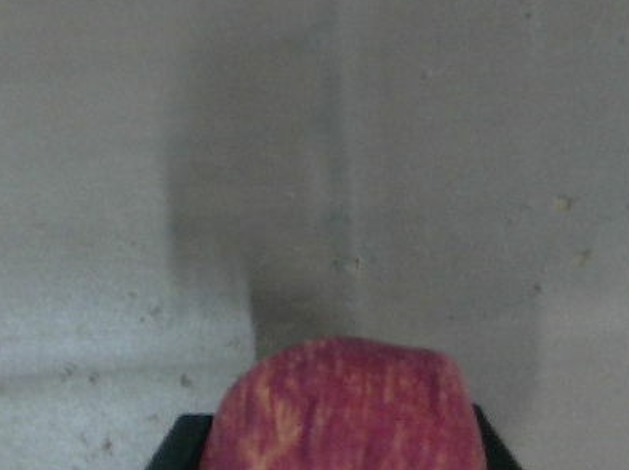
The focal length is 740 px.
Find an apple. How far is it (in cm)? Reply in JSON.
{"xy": [346, 459], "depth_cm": 11.9}
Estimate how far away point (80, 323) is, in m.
0.176
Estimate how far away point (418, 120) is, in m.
0.169
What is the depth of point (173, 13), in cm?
16.5
